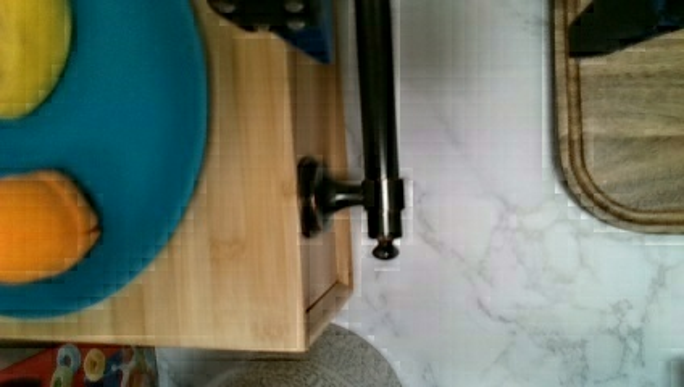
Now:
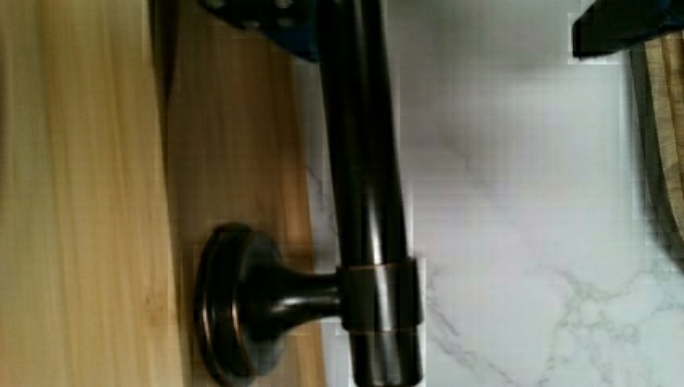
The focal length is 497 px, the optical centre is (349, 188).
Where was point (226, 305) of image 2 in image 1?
[308, 195]
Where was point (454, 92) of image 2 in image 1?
[441, 82]
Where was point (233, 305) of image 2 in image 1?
[311, 195]
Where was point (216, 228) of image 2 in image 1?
[301, 159]
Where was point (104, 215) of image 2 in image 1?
[262, 146]
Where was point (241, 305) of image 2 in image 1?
[316, 196]
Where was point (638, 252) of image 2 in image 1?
[545, 186]
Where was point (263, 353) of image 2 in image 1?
[325, 221]
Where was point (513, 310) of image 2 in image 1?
[468, 219]
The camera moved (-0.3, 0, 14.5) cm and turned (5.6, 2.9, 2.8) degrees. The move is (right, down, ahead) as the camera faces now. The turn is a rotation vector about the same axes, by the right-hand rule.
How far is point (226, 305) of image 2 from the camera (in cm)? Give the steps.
In image 1: (308, 195)
Lens distortion: small
Corrected for the turn = (308, 195) rotated by (-5.6, -2.9, -2.8) degrees = (284, 247)
Shift in x = 284 - 226 = 58 px
Pixels from centre = 284 - 349 = -65 px
Depth = (focal length * move right - pixels from centre * move ahead) / shift = (497 * (-0.3) - (-65) * 14.5) / 58 = (-149.1 - (-942.5)) / 58 = 793.4 / 58 = 13.7 cm
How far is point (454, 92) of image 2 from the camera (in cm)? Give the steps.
In image 1: (441, 82)
Lens distortion: small
Corrected for the turn = (441, 82) rotated by (-5.6, -2.9, -2.8) degrees = (410, 129)
Shift in x = 410 - 454 = -44 px
Pixels from centre = 410 - 349 = 61 px
Depth = (focal length * move right - pixels from centre * move ahead) / shift = (497 * (-0.3) - 61 * 14.5) / (-44) = (-149.1 - 884.5) / (-44) = -1033.6 / (-44) = 23.5 cm
